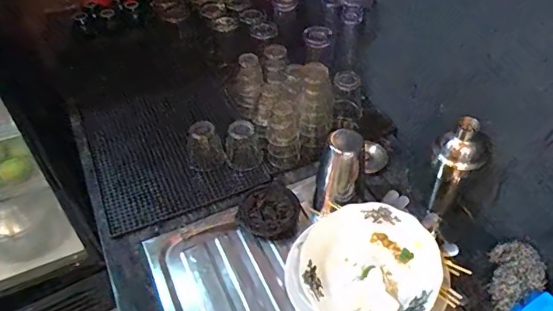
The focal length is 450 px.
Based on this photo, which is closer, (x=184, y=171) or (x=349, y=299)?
(x=349, y=299)

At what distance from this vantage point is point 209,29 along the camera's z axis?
3.374ft

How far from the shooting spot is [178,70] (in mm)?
1132

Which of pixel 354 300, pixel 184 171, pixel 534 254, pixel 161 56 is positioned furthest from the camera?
pixel 161 56

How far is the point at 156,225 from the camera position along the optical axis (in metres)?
0.785

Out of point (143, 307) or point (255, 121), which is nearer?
point (143, 307)

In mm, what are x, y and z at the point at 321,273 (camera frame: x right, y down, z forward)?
(63, 160, 620)

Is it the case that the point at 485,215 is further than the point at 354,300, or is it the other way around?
the point at 485,215

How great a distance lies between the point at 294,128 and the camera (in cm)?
83.0

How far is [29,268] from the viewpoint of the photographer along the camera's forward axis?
1.348 m

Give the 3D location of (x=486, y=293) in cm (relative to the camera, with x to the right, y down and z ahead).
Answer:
(32.7, 21.5, 69.2)

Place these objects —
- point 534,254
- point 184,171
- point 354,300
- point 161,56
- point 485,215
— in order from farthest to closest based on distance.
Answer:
point 161,56
point 184,171
point 485,215
point 534,254
point 354,300

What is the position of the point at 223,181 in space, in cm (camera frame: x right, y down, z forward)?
(-10.3, 4.9, 88.8)

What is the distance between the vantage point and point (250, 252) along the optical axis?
0.753 meters

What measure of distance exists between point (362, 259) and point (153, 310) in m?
0.321

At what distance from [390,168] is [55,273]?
39.99 inches

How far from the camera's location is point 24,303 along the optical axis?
4.331 feet

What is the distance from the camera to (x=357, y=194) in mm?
759

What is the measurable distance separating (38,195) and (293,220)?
756mm

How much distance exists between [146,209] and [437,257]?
1.712 feet

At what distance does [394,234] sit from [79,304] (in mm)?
1157

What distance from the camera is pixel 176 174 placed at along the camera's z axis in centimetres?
87.3

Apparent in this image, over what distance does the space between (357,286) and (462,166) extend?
273mm
